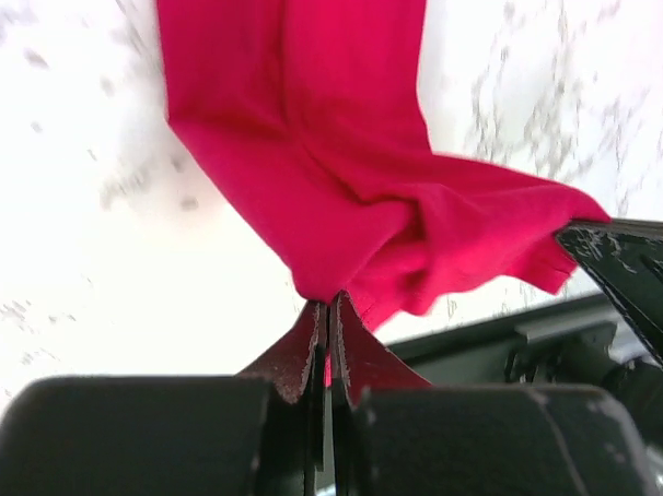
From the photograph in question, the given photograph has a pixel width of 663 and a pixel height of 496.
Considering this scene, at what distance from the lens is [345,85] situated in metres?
0.282

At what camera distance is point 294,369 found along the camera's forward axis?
8.2 centimetres

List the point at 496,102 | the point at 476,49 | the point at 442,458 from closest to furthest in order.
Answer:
the point at 442,458
the point at 476,49
the point at 496,102

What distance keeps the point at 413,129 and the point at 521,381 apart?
1.139 ft

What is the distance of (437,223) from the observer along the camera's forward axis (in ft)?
0.539

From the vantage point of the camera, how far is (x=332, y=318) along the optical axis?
0.377 ft

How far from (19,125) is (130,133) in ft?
0.171

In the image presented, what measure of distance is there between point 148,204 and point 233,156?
0.214ft

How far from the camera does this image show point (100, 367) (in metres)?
0.276

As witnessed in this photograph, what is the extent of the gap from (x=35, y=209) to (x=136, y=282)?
6.9 cm

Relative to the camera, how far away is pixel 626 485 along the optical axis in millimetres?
29

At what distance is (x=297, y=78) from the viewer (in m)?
0.263

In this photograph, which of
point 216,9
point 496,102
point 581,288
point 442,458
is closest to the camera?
point 442,458

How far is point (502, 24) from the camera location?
33.4cm

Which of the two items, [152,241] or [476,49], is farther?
[476,49]

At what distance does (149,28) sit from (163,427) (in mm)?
252

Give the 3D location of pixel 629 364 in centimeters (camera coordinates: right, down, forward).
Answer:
(32.6, 12.7, 46.1)

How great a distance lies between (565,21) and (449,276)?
31.5 cm

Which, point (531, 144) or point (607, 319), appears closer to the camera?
point (531, 144)

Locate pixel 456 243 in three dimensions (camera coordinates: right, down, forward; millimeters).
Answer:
(49, -2, 169)

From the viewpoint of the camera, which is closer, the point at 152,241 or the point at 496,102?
the point at 152,241

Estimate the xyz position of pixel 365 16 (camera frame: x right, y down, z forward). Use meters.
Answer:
(0.022, -0.150, 0.277)

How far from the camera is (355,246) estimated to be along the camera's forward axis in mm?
151
